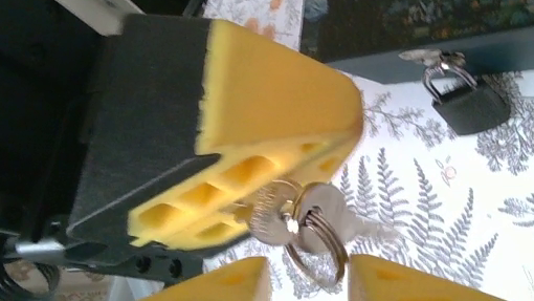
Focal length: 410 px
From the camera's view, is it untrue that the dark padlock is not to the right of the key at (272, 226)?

yes

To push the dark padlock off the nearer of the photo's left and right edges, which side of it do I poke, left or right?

left

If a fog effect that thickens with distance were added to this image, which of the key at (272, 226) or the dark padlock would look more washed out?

the dark padlock

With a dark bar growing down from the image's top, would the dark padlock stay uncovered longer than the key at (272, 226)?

no

